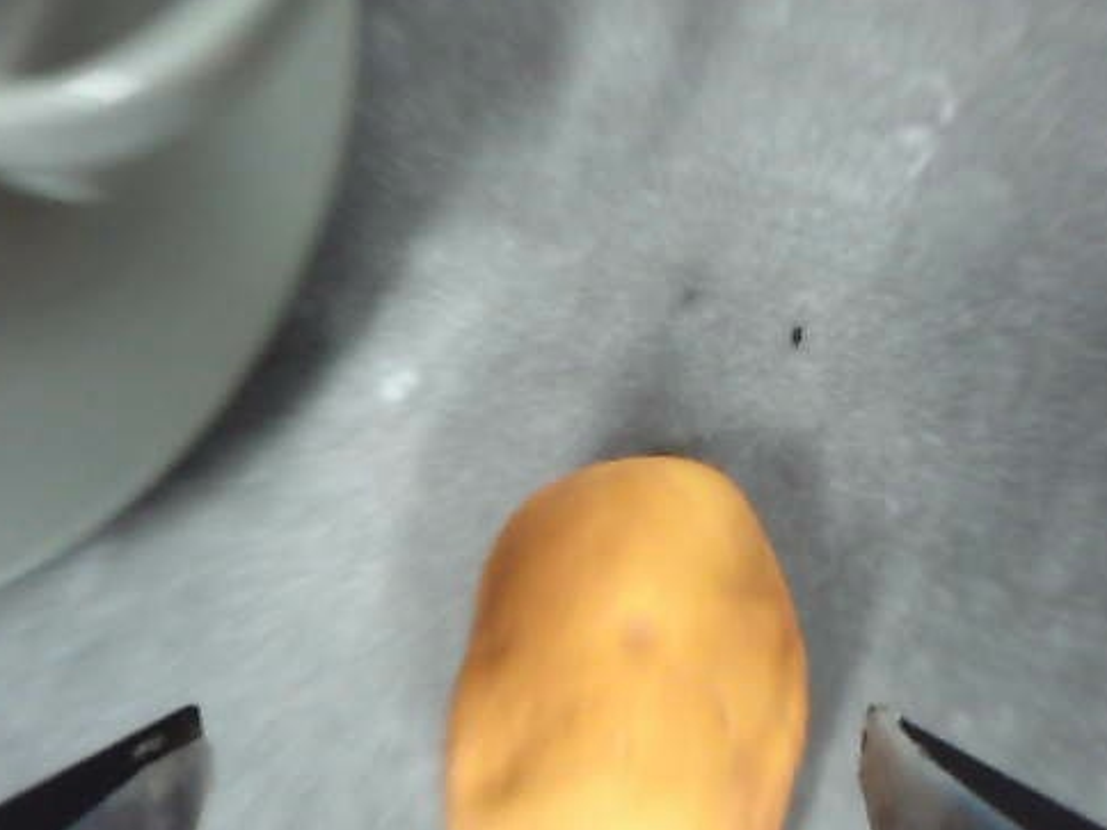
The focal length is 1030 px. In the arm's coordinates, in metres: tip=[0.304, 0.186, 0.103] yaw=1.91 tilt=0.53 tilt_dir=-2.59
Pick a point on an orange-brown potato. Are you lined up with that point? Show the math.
Orange-brown potato: pixel (634, 687)
Going straight down, the gripper lands at: (548, 728)
Gap right in the picture ≈ 0.013 m
Gap up in the picture ≈ 0.006 m
Picture right, in the arm's axes = (cos(yaw), sin(yaw)) = (cos(1.91), sin(1.91)) = (-0.333, 0.943)
Picture up, in the arm's axes = (-sin(yaw), cos(yaw)) = (-0.943, -0.333)
Move = gap right * picture right + gap up * picture up = 0.013 * (-0.333, 0.943) + 0.006 * (-0.943, -0.333) = (-0.010, 0.010) m
Target = tip + move = (0.304, 0.186) + (-0.010, 0.010) = (0.294, 0.196) m
Length of the move = sqrt((-0.010)^2 + 0.010^2) = 0.014 m
Lined up (within 0.02 m)? 0.014 < 0.02, so yes
